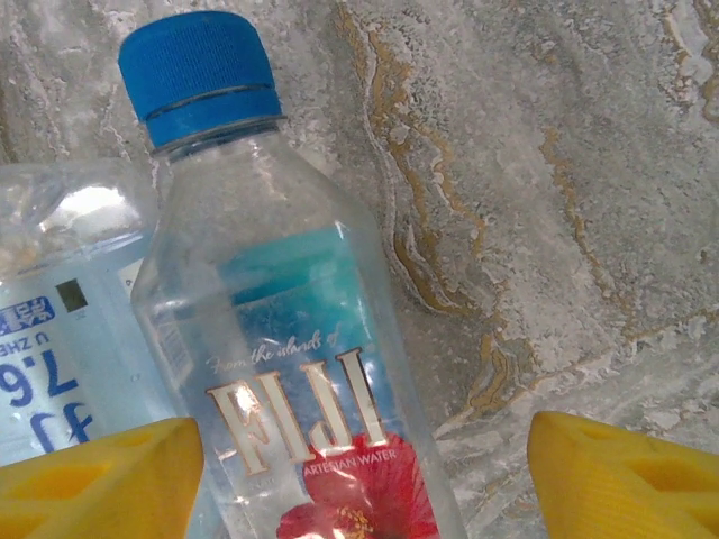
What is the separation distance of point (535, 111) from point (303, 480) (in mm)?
113

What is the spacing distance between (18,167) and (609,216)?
0.179 metres

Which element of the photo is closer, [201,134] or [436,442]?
[201,134]

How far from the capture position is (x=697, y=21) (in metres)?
0.117

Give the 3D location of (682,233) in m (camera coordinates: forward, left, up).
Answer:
(0.133, -0.098, 0.011)

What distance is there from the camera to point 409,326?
0.467ft

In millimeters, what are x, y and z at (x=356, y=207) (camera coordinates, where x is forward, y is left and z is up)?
(132, 1, 19)

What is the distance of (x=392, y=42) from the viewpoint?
12.0 centimetres

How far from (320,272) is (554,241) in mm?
84

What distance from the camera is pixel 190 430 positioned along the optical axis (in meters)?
0.088

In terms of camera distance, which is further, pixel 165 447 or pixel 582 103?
pixel 582 103

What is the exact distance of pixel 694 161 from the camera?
127 millimetres

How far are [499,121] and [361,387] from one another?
85 mm

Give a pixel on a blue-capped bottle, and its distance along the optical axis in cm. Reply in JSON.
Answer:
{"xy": [292, 371], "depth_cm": 8.7}

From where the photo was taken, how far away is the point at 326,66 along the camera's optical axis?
122 millimetres

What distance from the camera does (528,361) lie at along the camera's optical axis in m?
0.145

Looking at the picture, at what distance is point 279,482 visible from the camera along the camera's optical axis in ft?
0.310
